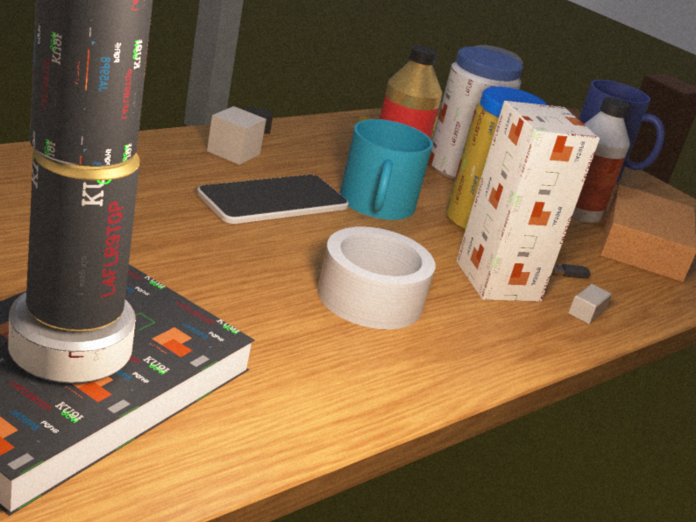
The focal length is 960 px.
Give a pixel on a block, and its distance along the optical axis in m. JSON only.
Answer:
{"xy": [236, 135], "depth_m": 1.076}

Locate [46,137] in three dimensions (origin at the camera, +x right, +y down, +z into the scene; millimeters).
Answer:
(-181, -74, 577)

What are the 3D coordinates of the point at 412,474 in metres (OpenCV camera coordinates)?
(0.129, 0.427, 1.918)

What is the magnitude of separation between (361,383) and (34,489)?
0.905 ft

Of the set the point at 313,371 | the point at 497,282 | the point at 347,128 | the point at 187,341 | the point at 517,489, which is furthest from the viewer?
the point at 517,489

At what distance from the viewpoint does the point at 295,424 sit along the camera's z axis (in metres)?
0.713

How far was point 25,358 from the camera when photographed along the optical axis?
64.5cm

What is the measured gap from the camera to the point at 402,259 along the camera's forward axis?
904 mm

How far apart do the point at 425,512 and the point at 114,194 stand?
4.485 feet

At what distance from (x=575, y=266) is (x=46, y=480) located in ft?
2.017

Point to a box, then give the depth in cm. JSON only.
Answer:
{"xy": [525, 200], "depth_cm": 88.3}

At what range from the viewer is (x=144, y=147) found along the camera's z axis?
1.075m

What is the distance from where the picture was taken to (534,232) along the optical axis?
0.906 metres

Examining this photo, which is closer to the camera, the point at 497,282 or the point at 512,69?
the point at 497,282

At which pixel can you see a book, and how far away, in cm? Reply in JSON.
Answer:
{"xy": [112, 405], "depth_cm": 64.4}

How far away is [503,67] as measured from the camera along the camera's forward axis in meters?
1.117

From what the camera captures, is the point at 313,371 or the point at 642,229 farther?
the point at 642,229

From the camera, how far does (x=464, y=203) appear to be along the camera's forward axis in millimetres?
1043

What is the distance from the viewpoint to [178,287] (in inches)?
33.13

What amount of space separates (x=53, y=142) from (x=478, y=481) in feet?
5.002
